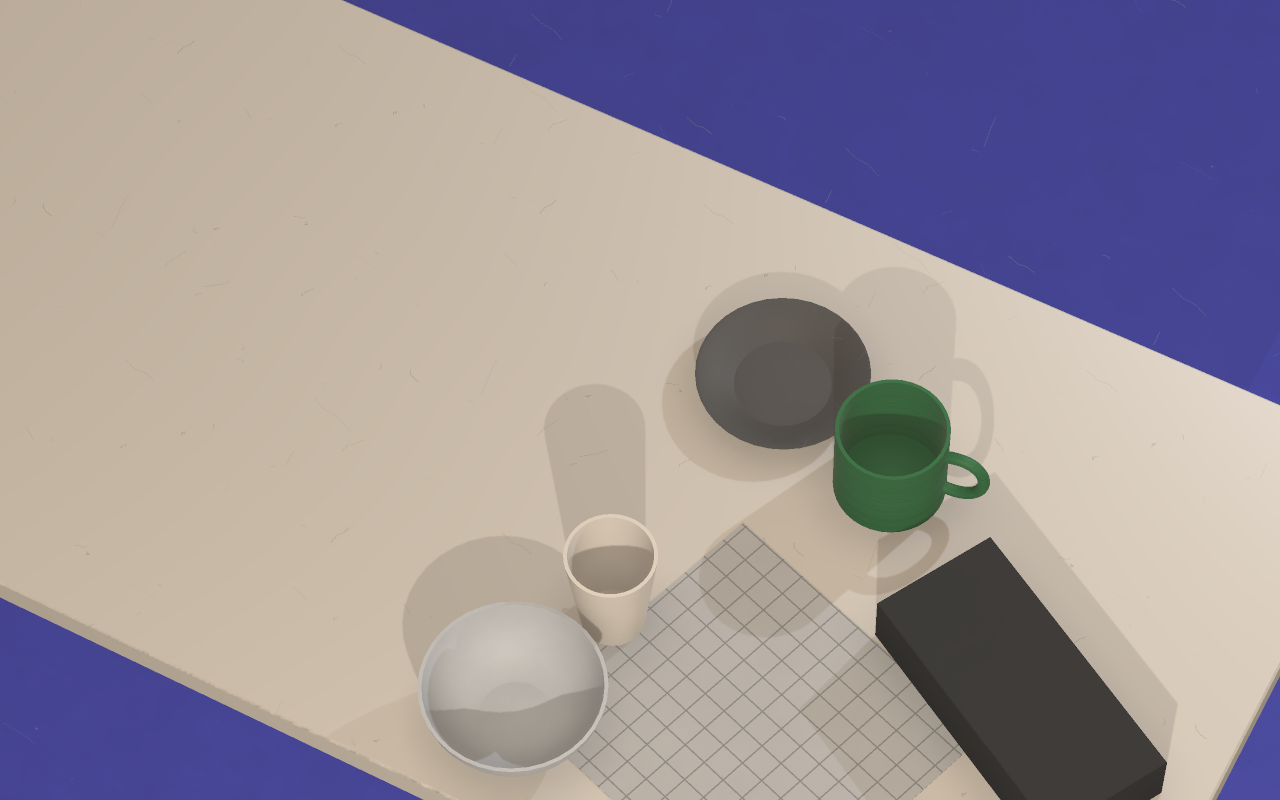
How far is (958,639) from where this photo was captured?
367.4 centimetres

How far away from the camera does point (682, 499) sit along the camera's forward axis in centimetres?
380.3

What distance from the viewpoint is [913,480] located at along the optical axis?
371.6 centimetres

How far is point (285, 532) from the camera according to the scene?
12.443 feet

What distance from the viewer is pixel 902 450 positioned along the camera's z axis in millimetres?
3818

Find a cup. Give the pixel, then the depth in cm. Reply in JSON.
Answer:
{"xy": [611, 576], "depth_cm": 374.3}

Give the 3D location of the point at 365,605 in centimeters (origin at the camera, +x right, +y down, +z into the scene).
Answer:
(-21.8, 16.3, 375.8)

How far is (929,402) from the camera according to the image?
375.7 cm

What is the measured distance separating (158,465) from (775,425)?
501mm

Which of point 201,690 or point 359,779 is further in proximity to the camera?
point 359,779

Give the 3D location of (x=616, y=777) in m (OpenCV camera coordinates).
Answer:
(-0.018, 0.294, 3.678)

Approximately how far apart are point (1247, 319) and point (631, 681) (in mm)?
1316

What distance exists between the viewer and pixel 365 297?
3903 mm

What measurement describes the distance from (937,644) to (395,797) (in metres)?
1.037

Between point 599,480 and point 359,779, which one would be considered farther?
point 359,779

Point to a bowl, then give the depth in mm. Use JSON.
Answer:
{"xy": [513, 688], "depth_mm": 3714}

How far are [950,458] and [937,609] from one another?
0.126 metres

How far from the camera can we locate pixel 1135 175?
16.161ft
